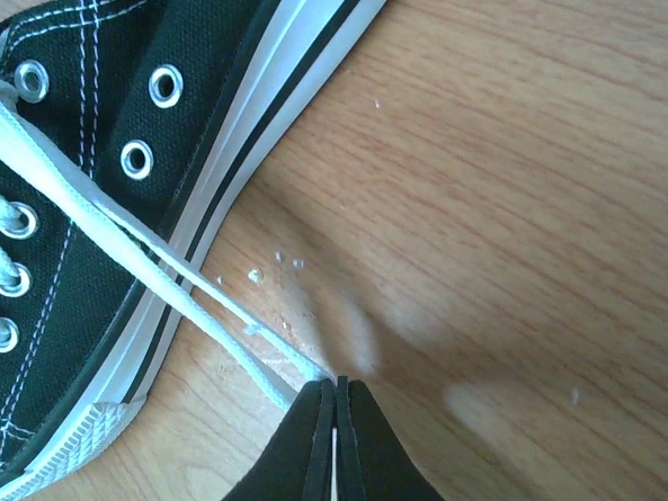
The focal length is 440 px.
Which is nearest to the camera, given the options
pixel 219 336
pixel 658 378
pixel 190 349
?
pixel 658 378

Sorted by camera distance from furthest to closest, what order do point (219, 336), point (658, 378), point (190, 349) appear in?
point (190, 349), point (219, 336), point (658, 378)

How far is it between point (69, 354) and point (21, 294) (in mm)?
20

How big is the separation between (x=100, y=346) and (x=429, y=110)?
0.102m

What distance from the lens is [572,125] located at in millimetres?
88

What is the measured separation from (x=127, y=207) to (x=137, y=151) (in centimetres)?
1.3

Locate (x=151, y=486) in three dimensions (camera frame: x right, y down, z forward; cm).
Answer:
(-5.9, 7.6, 14.0)

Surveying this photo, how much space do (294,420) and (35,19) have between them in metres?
0.102

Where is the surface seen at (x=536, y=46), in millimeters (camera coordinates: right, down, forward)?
(42, -43, 91)

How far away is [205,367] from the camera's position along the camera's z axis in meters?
0.131

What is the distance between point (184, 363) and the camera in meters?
0.135

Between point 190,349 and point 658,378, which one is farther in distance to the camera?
point 190,349

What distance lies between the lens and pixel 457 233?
9.8 centimetres

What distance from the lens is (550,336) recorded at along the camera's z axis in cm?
8.8

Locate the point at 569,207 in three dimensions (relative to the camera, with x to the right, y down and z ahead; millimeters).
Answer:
(47, -8, 87)

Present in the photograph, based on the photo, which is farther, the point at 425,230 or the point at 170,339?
the point at 170,339

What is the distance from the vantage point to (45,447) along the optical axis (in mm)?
125

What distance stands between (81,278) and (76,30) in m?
0.058

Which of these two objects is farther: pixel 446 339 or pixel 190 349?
pixel 190 349

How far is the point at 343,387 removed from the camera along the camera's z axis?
0.283 feet

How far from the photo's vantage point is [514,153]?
0.304 feet

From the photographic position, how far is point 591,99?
3.39 inches

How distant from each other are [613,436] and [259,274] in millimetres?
88
